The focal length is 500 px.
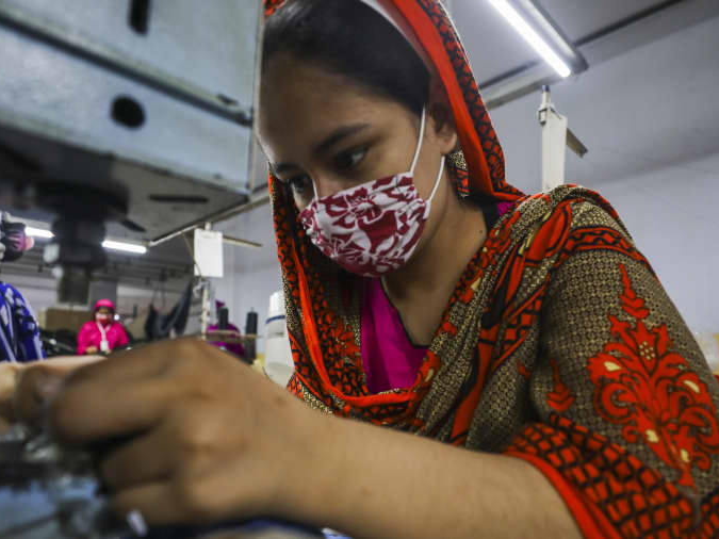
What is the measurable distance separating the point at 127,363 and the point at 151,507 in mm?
76

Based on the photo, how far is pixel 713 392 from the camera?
53 centimetres

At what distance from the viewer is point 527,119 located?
5.07 meters

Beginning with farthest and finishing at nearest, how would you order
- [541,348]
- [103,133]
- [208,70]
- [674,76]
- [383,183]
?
[674,76]
[383,183]
[541,348]
[208,70]
[103,133]

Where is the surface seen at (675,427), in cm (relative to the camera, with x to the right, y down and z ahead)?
(29, 15, 49)

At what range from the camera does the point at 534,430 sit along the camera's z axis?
1.59ft

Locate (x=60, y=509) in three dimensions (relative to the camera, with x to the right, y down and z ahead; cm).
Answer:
(-15, 12, 24)

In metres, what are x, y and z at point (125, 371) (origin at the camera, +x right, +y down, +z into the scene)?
(-0.13, 0.06, 0.26)

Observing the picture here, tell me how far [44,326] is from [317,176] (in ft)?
11.5

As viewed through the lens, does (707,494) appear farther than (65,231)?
Yes

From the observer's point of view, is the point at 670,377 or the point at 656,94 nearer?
the point at 670,377

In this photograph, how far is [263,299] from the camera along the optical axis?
852 centimetres

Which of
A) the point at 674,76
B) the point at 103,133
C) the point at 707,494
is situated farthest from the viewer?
the point at 674,76

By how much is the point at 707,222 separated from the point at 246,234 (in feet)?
21.6

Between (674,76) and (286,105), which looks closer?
(286,105)

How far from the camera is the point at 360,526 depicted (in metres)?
0.34

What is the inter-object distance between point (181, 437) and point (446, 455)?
222 millimetres

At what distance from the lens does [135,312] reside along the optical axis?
518cm

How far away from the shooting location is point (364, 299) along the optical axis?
101 cm

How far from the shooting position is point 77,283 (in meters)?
0.33

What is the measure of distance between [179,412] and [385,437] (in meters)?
0.17

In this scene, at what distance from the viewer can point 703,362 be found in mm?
556

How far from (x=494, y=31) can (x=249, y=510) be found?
4.75 metres
